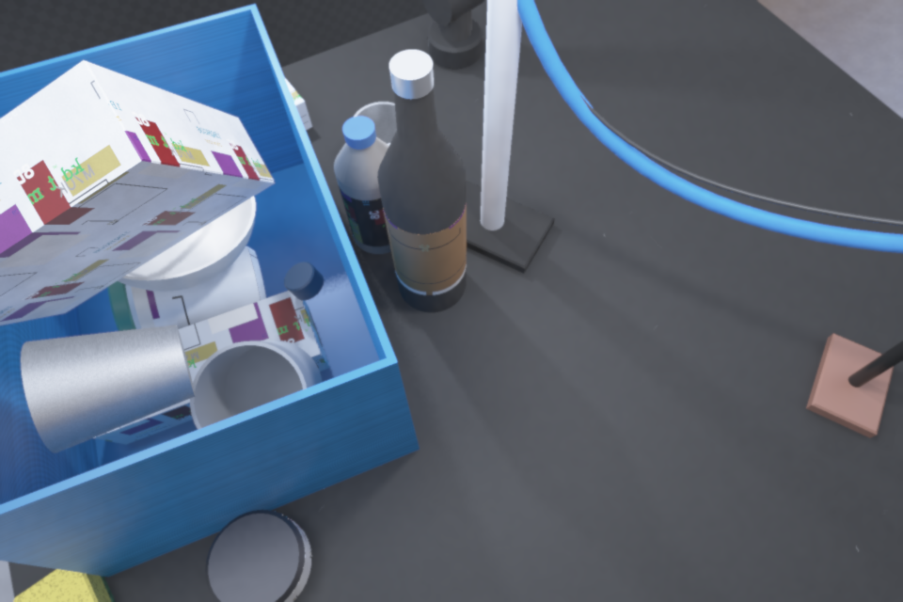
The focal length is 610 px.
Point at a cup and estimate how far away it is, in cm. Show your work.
Location: (102, 381)
Opposite edges: (95, 334), (118, 426)
Apparent span = sqrt((118 - 95)^2 + (426 - 334)^2) = 95 px
Actual span: about 6.6 cm
Distance from the camera = focal length * actual span / apparent span = 610 * 6.6 / 95 = 42.4 cm
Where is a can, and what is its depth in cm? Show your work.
Location: (259, 560)
Opposite edges: (208, 555), (310, 555)
Apparent span = 310 - 208 = 102 px
Actual span: about 8.7 cm
Distance from the camera = focal length * actual span / apparent span = 610 * 8.7 / 102 = 52.0 cm
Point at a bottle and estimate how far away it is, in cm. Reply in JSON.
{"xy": [362, 184], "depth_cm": 60.2}
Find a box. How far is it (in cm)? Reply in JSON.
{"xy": [108, 184], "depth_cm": 31.8}
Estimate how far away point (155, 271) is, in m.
0.571
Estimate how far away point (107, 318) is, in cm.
67.2
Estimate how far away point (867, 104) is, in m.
0.802
